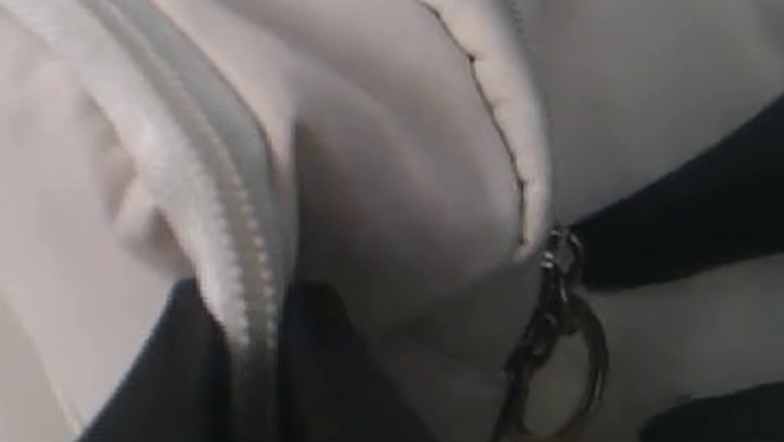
What's the left/right, up/down, in/out move that gets the jaws onto the white zipper near (149, 76)? (Unit: cm) No need to be exact. -> 1 cm to the left, 3 cm up and 1 cm forward to reach the white zipper near (149, 76).
